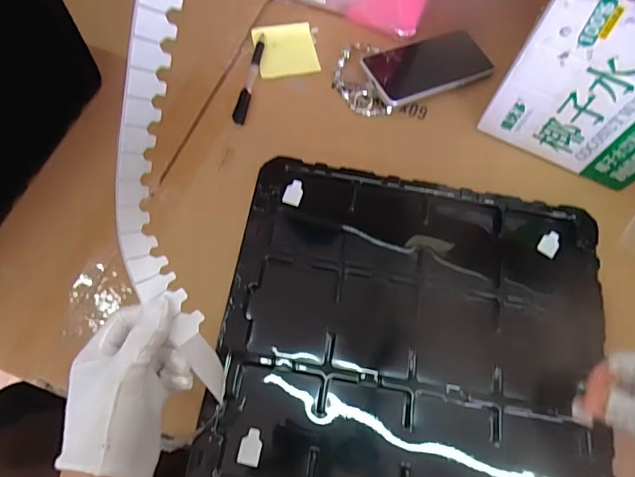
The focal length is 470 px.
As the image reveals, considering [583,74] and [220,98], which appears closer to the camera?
[583,74]

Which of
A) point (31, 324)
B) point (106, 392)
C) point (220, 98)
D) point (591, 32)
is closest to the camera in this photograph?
point (106, 392)

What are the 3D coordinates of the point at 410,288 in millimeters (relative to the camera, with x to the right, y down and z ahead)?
(95, 51, 473)

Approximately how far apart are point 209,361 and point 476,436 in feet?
0.836

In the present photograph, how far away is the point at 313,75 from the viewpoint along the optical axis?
0.570 m

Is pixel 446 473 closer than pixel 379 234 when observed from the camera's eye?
Yes

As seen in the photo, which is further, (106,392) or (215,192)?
(215,192)

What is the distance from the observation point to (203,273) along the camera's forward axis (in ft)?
1.517

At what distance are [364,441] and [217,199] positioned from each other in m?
0.282

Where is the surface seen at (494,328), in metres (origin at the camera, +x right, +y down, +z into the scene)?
(0.178, 0.090, 0.468)

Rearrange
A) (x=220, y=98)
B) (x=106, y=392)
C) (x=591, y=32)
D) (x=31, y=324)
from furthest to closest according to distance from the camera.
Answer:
(x=220, y=98), (x=31, y=324), (x=591, y=32), (x=106, y=392)

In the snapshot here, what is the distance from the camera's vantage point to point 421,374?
1.460 feet

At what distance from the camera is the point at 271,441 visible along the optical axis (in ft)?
1.369

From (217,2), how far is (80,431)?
1.730ft

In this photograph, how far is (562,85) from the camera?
45.7 cm

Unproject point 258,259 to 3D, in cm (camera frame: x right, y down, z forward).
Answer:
(-6.1, 2.1, 48.0)

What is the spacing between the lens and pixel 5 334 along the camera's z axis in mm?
447

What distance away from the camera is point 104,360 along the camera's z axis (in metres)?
0.312

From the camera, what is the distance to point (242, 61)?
57.1cm

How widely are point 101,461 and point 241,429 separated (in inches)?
6.28

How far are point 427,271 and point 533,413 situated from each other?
0.161 meters

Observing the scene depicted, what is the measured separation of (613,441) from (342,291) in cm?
28.1

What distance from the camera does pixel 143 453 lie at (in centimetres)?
30.8
